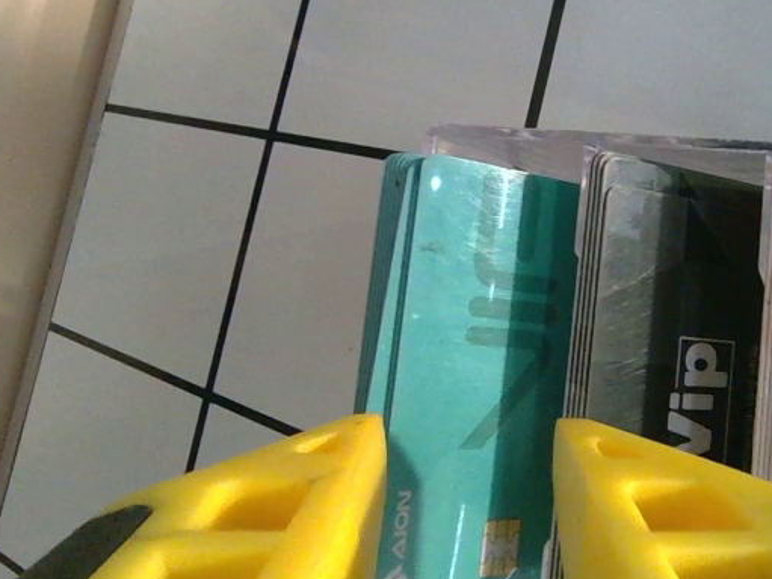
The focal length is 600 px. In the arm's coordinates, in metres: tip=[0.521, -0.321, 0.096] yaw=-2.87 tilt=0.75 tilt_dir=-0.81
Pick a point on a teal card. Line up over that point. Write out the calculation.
Teal card: pixel (478, 318)
Spot straight below the gripper: (518, 427)
Offset right in the picture: about -0.006 m
Offset up in the picture: about 0.020 m
Picture right, in the arm's axes = (cos(yaw), sin(yaw)) = (cos(-2.87), sin(-2.87)) = (-0.963, -0.268)
Picture up, in the arm's axes = (-sin(yaw), cos(yaw)) = (0.268, -0.963)
Move = offset right * picture right + offset up * picture up = -0.006 * (-0.963, -0.268) + 0.020 * (0.268, -0.963) = (0.011, -0.018) m
Target = tip + move = (0.521, -0.321) + (0.011, -0.018) = (0.532, -0.339) m
Distance to move = sqrt(0.011^2 + (-0.018)^2) = 0.021 m
Lined up before moving (within 0.02 m)? 0.021 >= 0.02, so no
